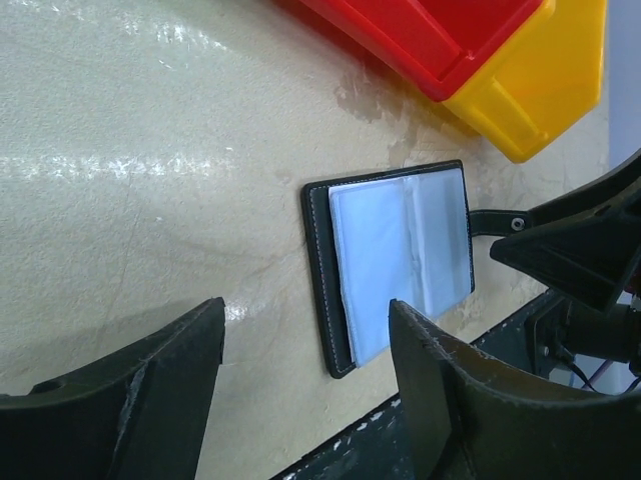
In this image, how far are the gripper's fingertips from the yellow bin near (537,85)? -> roughly 26.8 cm
